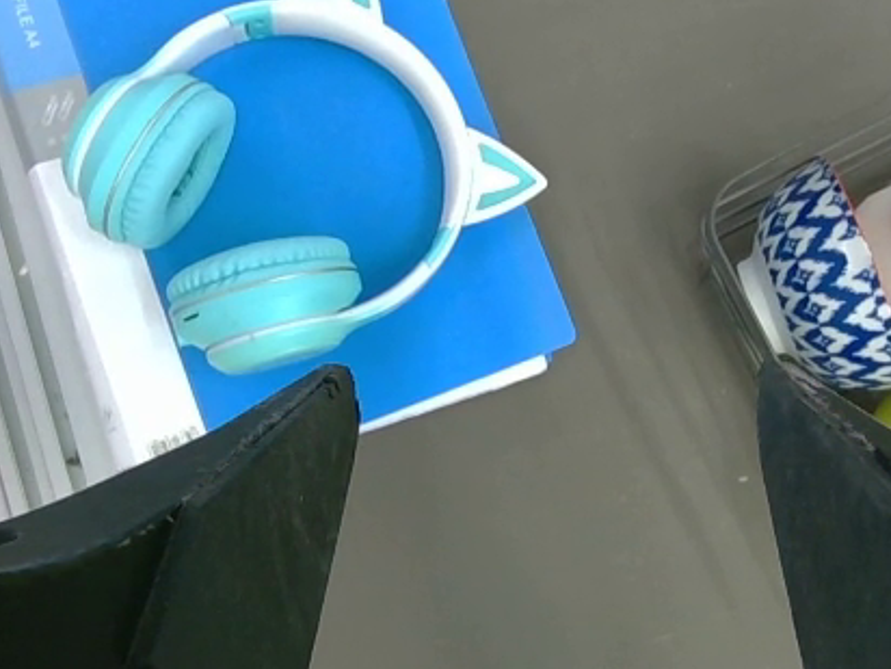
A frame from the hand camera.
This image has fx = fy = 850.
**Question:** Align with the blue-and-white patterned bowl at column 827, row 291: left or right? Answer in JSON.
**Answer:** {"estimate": "right"}

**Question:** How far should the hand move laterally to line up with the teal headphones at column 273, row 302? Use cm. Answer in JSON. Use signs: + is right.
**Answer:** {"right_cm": -12.7}

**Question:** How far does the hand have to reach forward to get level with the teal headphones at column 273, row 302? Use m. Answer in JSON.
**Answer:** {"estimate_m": 0.155}

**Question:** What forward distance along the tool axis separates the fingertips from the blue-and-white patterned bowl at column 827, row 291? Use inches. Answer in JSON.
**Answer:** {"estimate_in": 5.8}

